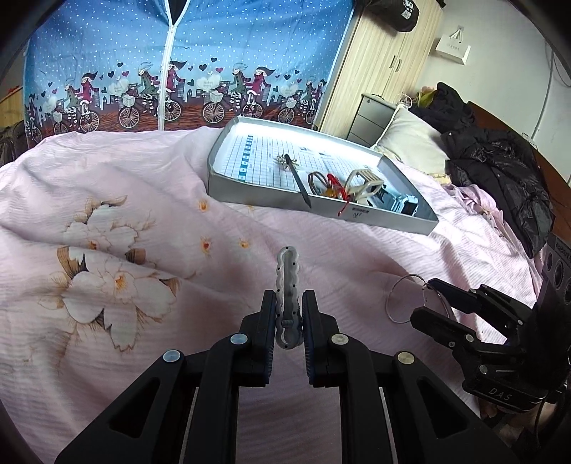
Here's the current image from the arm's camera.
Question: Determine whether pixel (442, 337) or pixel (242, 194) is closer to the camera.
Answer: pixel (442, 337)

Question: What distance is there between pixel (201, 337) and the wavy silver hair clip near (287, 286) in inches? No need to be exact. Just the number. Answer "absent" if you can't see it.
Answer: 3

Question: Point to the silver tray. Answer "absent" if you can't see it.
Answer: (321, 203)

Question: Which is the far one, the pink bedspread near (143, 200) or pixel (408, 228)? Answer "absent" if you can't see it.
Answer: pixel (408, 228)

Question: In this picture, how far from the camera is pixel (430, 137) in inches? No need to be exact. Just the number.
Answer: 28

